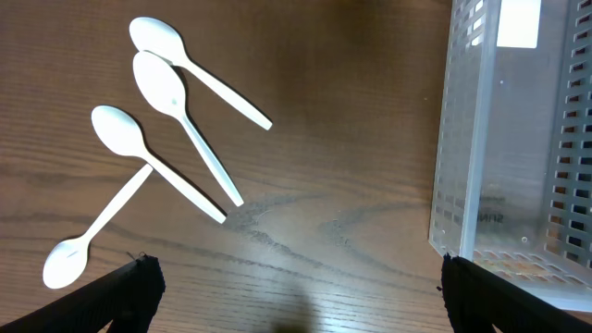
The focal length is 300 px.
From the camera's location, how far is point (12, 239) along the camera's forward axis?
0.302 metres

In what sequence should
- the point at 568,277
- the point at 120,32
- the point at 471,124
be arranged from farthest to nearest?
the point at 120,32, the point at 568,277, the point at 471,124

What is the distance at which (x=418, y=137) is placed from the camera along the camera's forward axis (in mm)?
283

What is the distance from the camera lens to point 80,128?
0.962ft

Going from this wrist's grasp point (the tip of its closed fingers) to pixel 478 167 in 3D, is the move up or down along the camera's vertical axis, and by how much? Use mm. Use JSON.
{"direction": "up", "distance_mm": 33}

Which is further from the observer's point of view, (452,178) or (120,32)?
(120,32)

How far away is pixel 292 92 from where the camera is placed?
28.5 cm

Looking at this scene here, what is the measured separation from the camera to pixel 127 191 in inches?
11.60

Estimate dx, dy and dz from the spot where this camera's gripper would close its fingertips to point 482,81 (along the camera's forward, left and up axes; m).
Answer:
(0.101, -0.122, 0.090)

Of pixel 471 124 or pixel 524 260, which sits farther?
pixel 524 260

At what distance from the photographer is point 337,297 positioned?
29.5cm

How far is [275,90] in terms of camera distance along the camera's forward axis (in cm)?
28.5

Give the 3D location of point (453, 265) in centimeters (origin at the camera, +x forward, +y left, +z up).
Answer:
(8.8, -4.6, -2.9)

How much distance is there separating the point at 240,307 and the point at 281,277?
5.2 centimetres

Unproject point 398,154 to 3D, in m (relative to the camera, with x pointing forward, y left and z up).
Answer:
(0.285, -0.094, 0.012)

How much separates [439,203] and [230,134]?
0.667 ft

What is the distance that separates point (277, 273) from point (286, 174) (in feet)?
0.322

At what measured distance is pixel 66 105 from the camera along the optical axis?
292 mm

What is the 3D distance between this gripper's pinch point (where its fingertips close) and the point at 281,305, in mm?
227

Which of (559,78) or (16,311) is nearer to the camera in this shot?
(559,78)

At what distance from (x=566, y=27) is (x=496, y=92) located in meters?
0.082

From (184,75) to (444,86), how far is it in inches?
9.69

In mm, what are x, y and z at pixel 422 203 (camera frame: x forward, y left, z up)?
(286, -118, -34)

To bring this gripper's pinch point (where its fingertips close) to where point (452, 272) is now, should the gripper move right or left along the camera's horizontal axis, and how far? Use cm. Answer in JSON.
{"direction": "right", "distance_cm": 4.7}

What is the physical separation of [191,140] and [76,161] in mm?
119

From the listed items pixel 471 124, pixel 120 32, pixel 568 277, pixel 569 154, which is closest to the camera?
pixel 471 124

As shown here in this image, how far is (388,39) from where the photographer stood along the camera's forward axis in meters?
0.279
